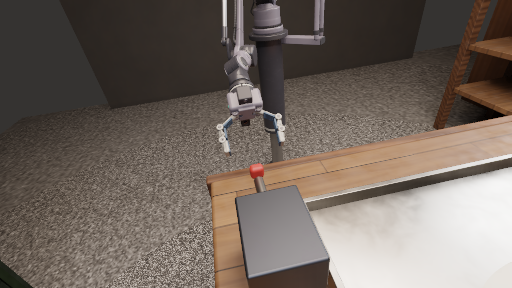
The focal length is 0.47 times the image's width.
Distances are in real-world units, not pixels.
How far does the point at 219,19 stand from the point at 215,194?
2.487 m

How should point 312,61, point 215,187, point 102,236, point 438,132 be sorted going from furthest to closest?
point 312,61
point 102,236
point 438,132
point 215,187

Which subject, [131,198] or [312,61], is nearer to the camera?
[131,198]

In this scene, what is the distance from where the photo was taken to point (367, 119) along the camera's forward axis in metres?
2.109

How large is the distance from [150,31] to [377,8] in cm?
250.3

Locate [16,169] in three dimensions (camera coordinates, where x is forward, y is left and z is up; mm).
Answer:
(2053, 1974, -210)

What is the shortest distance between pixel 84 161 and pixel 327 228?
7.240 ft

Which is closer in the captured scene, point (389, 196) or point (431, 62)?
point (389, 196)

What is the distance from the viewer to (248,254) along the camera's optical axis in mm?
302

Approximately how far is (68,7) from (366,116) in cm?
289.9

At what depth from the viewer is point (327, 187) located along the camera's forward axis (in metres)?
0.557

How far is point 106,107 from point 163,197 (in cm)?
197.5

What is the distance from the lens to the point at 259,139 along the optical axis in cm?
203.3

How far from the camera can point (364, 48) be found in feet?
10.017

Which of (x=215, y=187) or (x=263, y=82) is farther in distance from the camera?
(x=263, y=82)

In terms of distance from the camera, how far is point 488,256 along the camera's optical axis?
38.8cm

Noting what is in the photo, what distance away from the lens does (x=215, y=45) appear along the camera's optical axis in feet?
8.957

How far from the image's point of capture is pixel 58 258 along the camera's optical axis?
1.301 meters

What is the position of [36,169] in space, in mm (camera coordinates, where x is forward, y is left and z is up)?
(2021, 1781, -207)

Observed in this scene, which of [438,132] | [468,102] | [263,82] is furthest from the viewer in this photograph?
[468,102]

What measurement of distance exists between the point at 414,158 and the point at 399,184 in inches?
5.74

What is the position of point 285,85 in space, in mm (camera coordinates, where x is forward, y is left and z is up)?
(2933, -347, 689)

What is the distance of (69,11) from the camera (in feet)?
7.678
